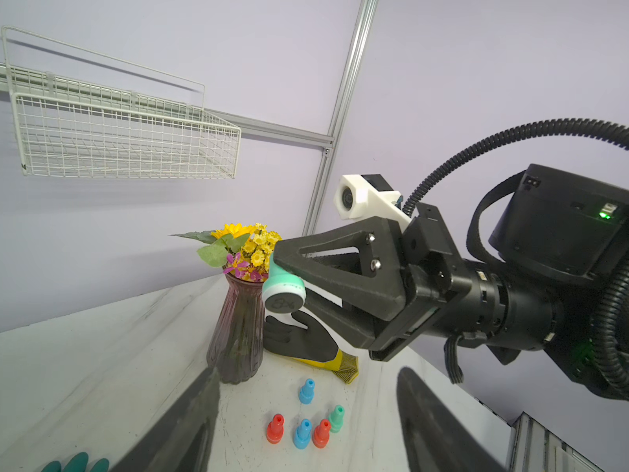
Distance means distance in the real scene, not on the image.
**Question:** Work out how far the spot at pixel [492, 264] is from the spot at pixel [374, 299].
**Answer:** 11 cm.

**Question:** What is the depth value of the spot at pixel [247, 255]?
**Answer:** 41 cm.

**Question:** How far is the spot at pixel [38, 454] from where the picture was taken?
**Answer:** 33 cm.

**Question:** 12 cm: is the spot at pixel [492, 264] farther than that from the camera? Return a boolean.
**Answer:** True

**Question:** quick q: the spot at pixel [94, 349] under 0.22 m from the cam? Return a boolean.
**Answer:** False

